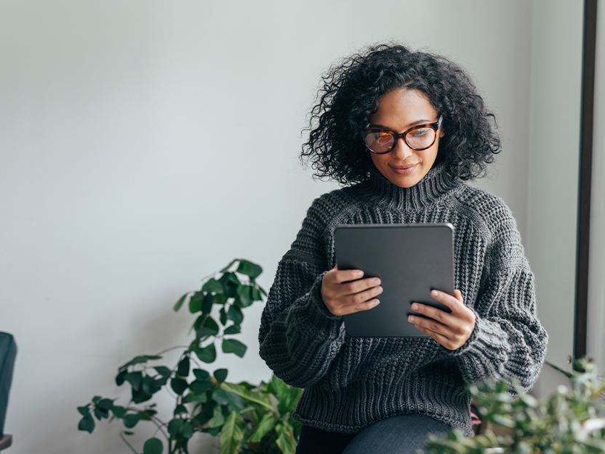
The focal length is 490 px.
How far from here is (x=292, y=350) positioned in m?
0.96

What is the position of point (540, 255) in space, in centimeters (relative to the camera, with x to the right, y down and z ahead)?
(90, 11, 185)

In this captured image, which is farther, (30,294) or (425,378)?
(30,294)

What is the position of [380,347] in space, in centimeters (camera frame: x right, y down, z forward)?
(16, 24, 98)

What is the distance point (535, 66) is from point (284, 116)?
1001 millimetres

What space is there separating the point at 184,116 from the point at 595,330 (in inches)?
63.7

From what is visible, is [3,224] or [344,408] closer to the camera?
[344,408]

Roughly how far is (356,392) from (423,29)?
153 centimetres

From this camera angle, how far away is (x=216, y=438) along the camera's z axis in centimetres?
201

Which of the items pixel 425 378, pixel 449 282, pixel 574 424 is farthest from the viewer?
pixel 425 378

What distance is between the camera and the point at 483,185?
1.96 metres

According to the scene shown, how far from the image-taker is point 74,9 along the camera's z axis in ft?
6.24

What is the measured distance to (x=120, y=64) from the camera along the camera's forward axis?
6.31 feet

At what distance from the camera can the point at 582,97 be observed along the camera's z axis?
5.02 ft

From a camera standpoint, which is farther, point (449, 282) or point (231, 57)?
point (231, 57)

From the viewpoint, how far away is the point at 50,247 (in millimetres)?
1912

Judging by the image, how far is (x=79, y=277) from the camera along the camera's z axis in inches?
75.8

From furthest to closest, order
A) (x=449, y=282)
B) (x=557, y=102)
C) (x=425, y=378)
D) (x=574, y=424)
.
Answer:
(x=557, y=102) > (x=425, y=378) > (x=449, y=282) > (x=574, y=424)

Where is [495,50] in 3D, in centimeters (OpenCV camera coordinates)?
(76, -70, 193)

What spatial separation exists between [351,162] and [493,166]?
3.40 ft

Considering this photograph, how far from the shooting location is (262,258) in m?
1.99

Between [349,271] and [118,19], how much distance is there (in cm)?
165

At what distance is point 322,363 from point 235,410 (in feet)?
2.80
